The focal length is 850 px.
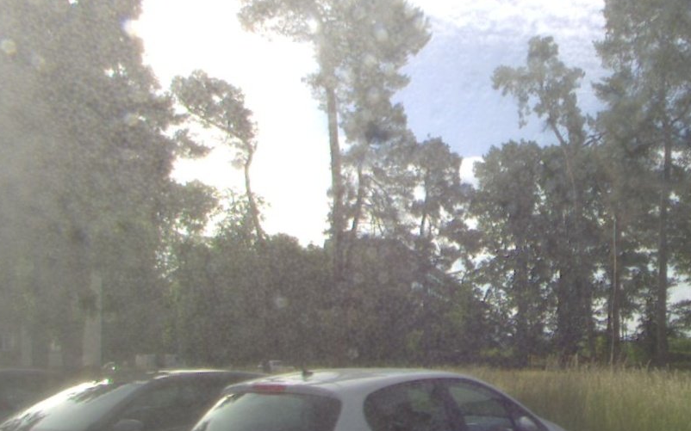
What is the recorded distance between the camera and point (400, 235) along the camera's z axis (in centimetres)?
6245

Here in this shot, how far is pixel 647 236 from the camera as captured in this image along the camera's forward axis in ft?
193

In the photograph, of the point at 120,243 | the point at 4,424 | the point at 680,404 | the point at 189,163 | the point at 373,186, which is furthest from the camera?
the point at 373,186

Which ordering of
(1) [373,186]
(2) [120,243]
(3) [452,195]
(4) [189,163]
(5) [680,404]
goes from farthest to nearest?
(1) [373,186]
(3) [452,195]
(2) [120,243]
(4) [189,163]
(5) [680,404]

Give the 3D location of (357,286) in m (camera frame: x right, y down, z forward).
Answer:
(1.05, 5.16, 64.89)

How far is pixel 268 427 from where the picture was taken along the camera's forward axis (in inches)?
206

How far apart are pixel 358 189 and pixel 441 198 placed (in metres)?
9.49

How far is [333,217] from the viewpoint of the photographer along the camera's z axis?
33.6 metres

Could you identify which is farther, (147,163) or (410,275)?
(410,275)

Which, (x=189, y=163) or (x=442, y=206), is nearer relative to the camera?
(x=189, y=163)

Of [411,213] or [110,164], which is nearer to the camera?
[110,164]

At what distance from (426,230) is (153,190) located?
3744 centimetres

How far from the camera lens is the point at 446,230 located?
207ft

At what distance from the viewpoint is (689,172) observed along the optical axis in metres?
43.5

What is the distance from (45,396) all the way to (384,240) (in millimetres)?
59358

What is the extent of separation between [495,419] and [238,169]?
5117 centimetres

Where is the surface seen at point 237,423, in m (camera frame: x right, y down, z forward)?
(-0.71, 1.34, 5.70)

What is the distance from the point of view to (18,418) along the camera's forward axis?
790 centimetres

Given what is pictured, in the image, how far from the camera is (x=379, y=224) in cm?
6525

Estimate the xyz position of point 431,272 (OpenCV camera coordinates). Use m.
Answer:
(5.82, 3.66, 57.03)

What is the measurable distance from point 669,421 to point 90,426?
8.87 meters

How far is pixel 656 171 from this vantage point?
144ft

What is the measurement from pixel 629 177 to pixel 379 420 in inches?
1606
